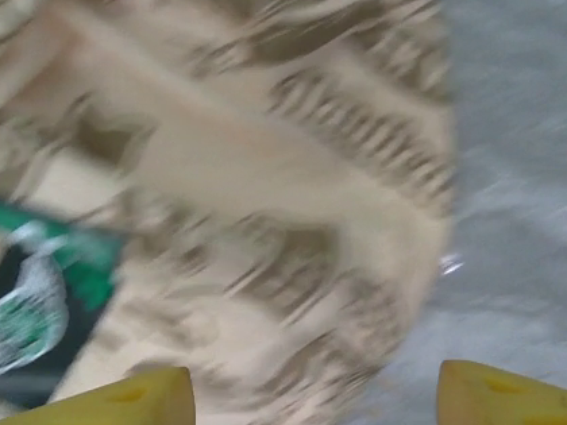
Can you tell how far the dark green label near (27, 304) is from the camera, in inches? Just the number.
6.1
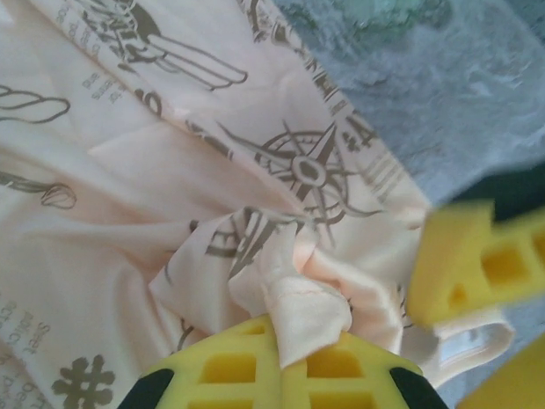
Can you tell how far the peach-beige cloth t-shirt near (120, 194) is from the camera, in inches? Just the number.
6.4
